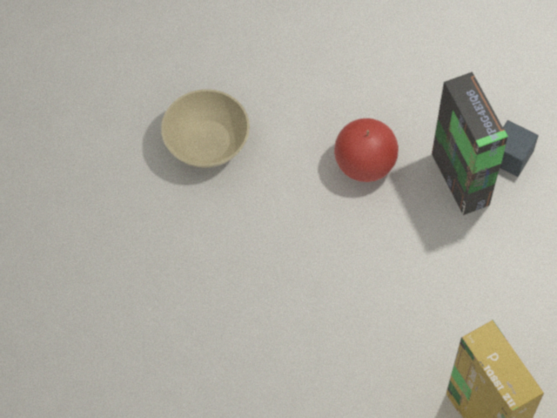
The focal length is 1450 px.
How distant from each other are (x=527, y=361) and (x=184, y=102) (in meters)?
0.532

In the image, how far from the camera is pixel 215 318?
1.723m

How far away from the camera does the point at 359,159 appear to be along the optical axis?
174.6cm

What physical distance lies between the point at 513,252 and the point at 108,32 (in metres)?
0.604

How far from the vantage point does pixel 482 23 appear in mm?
1906

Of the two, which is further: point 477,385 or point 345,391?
point 345,391

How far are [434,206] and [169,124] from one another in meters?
0.347

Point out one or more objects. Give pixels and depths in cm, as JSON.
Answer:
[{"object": "bowl", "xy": [205, 128], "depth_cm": 183.5}, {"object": "block", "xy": [517, 148], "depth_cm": 177.2}]

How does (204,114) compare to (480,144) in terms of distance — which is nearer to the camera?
(480,144)

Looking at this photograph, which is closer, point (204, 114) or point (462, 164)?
point (462, 164)

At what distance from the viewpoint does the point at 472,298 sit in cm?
173.0

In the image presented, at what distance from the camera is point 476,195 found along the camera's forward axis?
1.741 m

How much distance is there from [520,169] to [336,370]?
1.126ft

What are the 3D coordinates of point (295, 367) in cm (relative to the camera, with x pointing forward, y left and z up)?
(169.4, -2.0, -18.5)

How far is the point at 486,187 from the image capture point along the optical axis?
1.733 meters

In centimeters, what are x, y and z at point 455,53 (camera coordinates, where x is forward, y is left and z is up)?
(188.5, -23.1, 20.2)

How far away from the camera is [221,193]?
1797 millimetres

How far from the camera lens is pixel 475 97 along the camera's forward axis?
1.653 m
